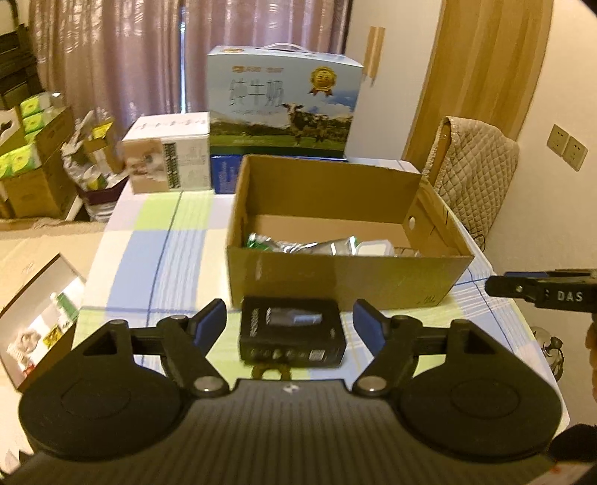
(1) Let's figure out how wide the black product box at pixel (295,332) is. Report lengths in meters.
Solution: about 0.124 meters
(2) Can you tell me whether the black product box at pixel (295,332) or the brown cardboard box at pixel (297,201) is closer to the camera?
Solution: the black product box
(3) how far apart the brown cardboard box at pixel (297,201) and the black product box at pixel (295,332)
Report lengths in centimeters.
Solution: about 26.9 centimeters
